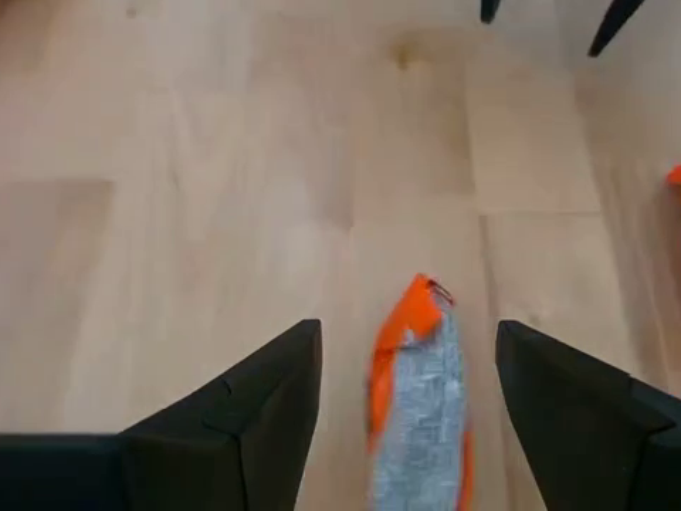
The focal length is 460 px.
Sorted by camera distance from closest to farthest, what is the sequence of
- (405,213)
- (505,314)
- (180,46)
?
(505,314)
(405,213)
(180,46)

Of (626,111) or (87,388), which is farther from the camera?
(626,111)

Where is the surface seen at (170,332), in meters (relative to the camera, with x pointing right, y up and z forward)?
(-0.058, -0.027, 0.164)

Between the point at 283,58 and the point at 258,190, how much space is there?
7.2 centimetres

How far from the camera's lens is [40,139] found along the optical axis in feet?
0.670

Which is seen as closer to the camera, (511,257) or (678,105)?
(511,257)

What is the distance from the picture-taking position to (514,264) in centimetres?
16.3

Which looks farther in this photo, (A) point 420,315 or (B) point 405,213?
(B) point 405,213

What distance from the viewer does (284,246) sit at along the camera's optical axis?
0.174 meters

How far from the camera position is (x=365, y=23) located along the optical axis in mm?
220

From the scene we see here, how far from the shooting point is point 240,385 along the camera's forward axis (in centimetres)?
7.1

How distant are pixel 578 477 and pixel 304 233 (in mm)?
124

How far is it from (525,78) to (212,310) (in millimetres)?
164

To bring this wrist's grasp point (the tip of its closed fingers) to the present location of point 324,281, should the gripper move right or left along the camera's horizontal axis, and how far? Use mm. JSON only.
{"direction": "left", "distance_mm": 24}

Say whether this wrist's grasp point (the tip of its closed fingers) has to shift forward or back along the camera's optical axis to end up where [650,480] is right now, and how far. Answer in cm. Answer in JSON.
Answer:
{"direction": "back", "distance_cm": 5.2}

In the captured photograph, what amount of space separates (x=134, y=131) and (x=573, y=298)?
18.9 centimetres

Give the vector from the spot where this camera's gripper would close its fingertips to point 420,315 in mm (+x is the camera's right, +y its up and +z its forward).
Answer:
(4, 3, 23)

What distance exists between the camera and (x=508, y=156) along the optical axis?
182mm

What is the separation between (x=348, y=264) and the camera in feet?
0.554

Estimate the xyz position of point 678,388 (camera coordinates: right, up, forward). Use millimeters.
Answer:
(110, -43, 140)

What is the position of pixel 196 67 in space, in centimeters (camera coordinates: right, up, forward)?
(-6.5, 8.6, 21.6)

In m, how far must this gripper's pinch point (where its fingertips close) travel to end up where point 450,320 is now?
0.029

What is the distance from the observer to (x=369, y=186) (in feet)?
0.597

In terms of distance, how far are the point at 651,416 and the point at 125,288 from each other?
0.542 ft

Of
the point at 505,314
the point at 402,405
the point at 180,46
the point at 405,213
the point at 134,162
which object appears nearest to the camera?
the point at 402,405

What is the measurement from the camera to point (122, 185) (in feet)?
0.628
